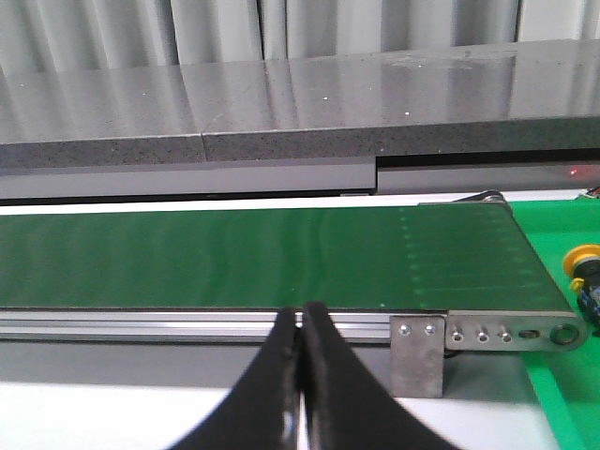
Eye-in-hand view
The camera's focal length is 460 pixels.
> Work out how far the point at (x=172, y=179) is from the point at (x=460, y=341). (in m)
0.464 m.
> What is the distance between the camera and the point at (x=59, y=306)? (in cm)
32.4 cm.
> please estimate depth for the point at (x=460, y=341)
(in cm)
28.3 cm.
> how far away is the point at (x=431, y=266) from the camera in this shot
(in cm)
33.1 cm.
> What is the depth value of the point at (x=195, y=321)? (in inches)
12.4 in.
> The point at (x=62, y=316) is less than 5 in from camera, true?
No.
